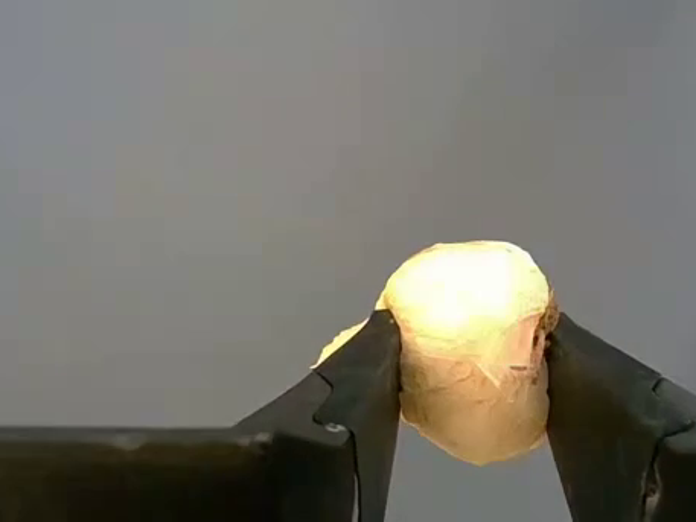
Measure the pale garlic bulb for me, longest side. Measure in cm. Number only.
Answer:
4.2
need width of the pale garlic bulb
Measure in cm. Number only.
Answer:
2.8
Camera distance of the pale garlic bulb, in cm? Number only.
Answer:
8.7
